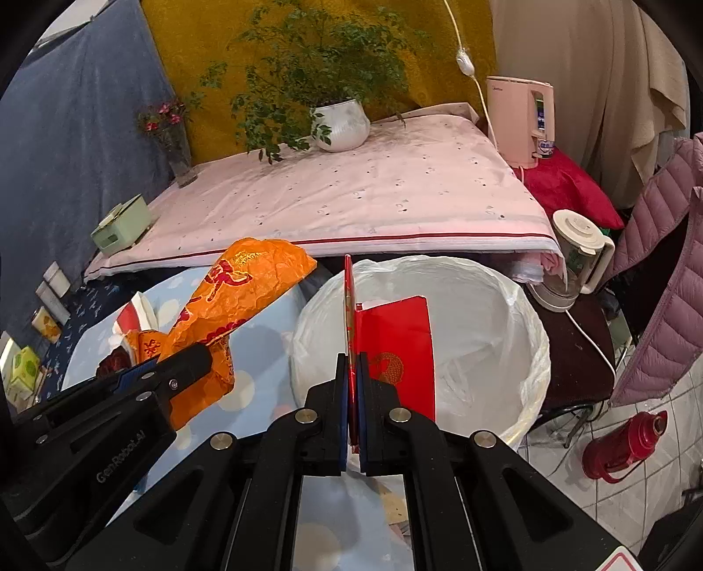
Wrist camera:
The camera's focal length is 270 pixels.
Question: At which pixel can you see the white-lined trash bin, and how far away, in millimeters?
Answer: (532, 316), 232 mm

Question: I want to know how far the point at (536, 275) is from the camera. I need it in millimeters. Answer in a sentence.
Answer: Looking through the camera, the point at (536, 275) is about 331 mm away.

